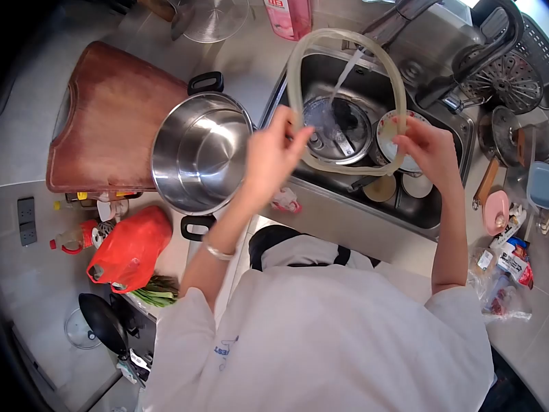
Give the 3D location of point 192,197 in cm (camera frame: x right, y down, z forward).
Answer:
(-19.3, -2.1, 46.6)

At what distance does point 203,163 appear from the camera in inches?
21.80

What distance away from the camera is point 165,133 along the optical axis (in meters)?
0.390

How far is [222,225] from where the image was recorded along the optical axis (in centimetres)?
28.5

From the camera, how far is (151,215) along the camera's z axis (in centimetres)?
53.7

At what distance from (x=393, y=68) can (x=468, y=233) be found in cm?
54.7

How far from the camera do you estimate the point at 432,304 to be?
229mm

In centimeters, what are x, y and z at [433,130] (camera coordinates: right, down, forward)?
(19.8, -10.1, 19.8)

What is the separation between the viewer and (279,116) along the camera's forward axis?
24.6 centimetres

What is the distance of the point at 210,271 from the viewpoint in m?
0.299

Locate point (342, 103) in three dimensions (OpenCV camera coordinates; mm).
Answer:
(218, -349, 624)

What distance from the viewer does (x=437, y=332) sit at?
0.152 meters

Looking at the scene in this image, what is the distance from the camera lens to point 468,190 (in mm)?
409

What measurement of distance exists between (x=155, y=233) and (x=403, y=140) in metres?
0.568

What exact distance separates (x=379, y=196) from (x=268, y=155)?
51.9 cm
